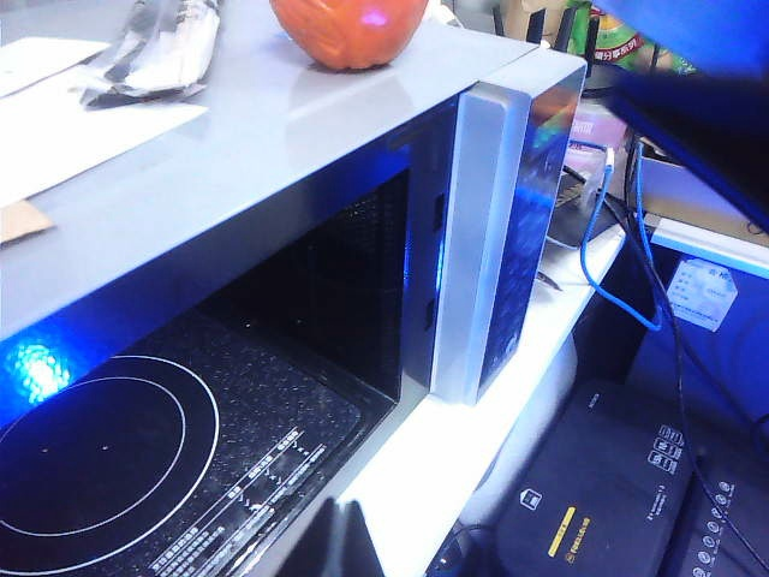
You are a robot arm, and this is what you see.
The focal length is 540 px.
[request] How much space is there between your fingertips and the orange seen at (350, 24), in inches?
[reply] 8.3 inches.
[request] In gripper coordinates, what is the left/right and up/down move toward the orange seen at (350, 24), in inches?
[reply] Left 0.5 inches; up 2.5 inches.
